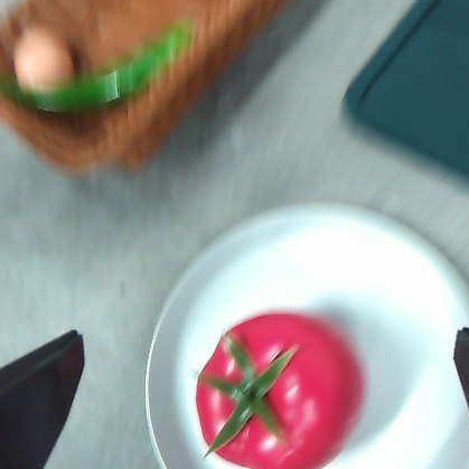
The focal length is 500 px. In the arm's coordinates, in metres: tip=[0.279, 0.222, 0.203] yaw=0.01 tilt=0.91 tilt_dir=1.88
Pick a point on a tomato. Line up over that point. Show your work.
Tomato: pixel (280, 385)
Where the gripper would land: (379, 422)
Gap right in the picture ≈ -0.033 m
Gap up in the picture ≈ 0.009 m
Picture right, in the arm's axes = (cos(yaw), sin(yaw)) = (cos(0.01), sin(0.01)) = (1.000, 0.010)
Picture up, in the arm's axes = (-sin(yaw), cos(yaw)) = (-0.010, 1.000)
Move = gap right · picture right + gap up · picture up = -0.033 · (1.000, 0.010) + 0.009 · (-0.010, 1.000) = (-0.033, 0.009) m
New position = tip + move = (0.279, 0.222) + (-0.033, 0.009) = (0.246, 0.231) m
Distance to move = √((-0.033)² + 0.009²) = 0.034 m
Lined up before moving (within 0.02 m)? 0.034 ≥ 0.02, so no
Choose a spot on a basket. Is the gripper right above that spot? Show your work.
Basket: pixel (109, 5)
Where the gripper would land: (379, 422)
Gap right in the picture ≈ -0.200 m
Gap up in the picture ≈ 0.349 m
Picture right, in the arm's axes = (cos(yaw), sin(yaw)) = (cos(0.01), sin(0.01)) = (1.000, 0.010)
Picture up, in the arm's axes = (-sin(yaw), cos(yaw)) = (-0.010, 1.000)
Move = gap right · picture right + gap up · picture up = -0.200 · (1.000, 0.010) + 0.349 · (-0.010, 1.000) = (-0.203, 0.347) m
New position = tip + move = (0.279, 0.222) + (-0.203, 0.347) = (0.076, 0.569) m
Distance to move = √((-0.203)² + 0.347²) = 0.402 m
Lined up (within 0.02 m)? 0.402 ≥ 0.02, so no
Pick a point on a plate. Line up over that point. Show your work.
Plate: pixel (347, 264)
Where the gripper would land: (379, 422)
Gap right in the picture ≈ -0.009 m
Gap up in the picture ≈ 0.085 m
Picture right, in the arm's axes = (cos(yaw), sin(yaw)) = (cos(0.01), sin(0.01)) = (1.000, 0.010)
Picture up, in the arm's axes = (-sin(yaw), cos(yaw)) = (-0.010, 1.000)
Move = gap right · picture right + gap up · picture up = -0.009 · (1.000, 0.010) + 0.085 · (-0.010, 1.000) = (-0.010, 0.085) m
New position = tip + move = (0.279, 0.222) + (-0.010, 0.085) = (0.269, 0.307) m
Distance to move = √((-0.010)² + 0.085²) = 0.086 m
Lined up before moving (within 0.02 m)? 0.086 ≥ 0.02, so no
